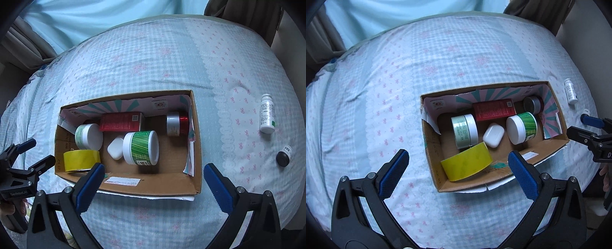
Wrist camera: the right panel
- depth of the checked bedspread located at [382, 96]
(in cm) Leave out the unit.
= 30
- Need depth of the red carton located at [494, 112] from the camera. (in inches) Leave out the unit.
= 10
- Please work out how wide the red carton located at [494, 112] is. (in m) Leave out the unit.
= 0.04
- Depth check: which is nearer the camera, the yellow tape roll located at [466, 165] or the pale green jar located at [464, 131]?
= yellow tape roll
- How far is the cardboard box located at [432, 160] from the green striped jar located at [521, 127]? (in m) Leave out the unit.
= 0.19
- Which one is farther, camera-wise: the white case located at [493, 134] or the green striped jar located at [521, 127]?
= white case
